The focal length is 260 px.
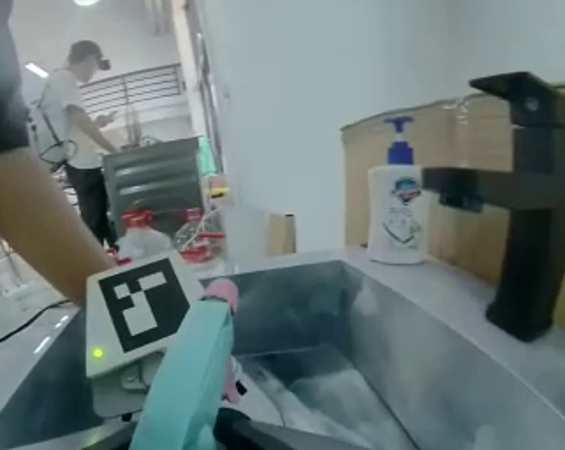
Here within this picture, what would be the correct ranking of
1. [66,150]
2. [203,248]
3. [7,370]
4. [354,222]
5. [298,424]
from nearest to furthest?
[7,370], [298,424], [354,222], [203,248], [66,150]

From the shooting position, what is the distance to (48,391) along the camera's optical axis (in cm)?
13.1

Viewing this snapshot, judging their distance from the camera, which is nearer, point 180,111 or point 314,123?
point 314,123

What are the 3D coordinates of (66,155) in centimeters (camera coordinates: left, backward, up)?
(107.1, -110.2, 43.2)

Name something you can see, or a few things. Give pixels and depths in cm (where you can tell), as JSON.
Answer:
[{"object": "white soap dispenser", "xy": [395, 208], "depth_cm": 33.7}, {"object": "black faucet", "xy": [520, 195]}]

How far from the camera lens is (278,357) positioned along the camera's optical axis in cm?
35.5

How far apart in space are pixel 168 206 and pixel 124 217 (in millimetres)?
230

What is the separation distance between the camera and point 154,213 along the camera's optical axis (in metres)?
1.215

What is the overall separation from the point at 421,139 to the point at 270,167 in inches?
32.93

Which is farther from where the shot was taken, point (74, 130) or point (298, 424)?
point (74, 130)

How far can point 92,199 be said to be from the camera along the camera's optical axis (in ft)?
3.948

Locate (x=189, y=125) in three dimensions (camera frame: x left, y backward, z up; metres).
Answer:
(1.703, -5.038, 2.014)

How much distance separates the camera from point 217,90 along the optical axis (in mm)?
2092

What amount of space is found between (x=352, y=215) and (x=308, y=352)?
351 millimetres

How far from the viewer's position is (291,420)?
9.67 inches

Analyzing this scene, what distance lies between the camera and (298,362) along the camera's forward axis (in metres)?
0.346

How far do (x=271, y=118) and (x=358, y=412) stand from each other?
1.035 metres

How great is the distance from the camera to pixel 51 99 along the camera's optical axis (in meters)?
1.053
